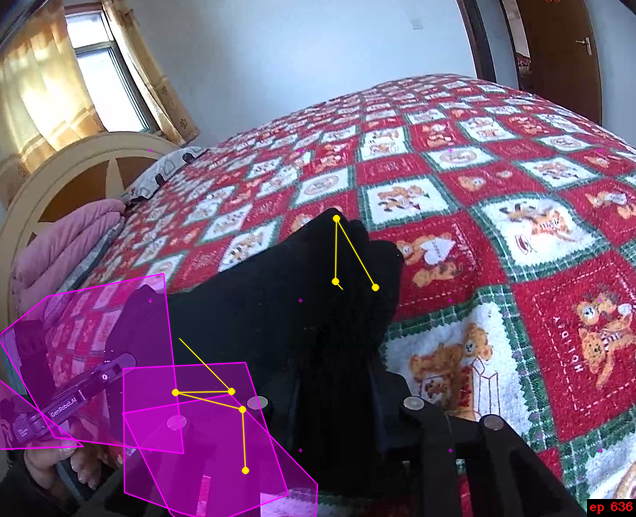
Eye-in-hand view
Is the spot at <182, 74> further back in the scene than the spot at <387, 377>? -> Yes
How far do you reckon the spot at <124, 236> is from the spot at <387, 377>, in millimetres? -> They're about 930 mm apart.
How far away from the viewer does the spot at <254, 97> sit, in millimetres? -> The camera is 2075 mm from the spot at <254, 97>.
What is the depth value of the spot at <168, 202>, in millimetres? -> Somewhere near 743 mm.
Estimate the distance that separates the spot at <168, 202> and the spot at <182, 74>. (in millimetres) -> It comes to 2141 mm.
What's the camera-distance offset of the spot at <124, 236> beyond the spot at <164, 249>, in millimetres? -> Roughly 287 mm farther from the camera.
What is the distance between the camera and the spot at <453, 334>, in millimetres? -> The spot at <453, 334> sits about 130 mm away.
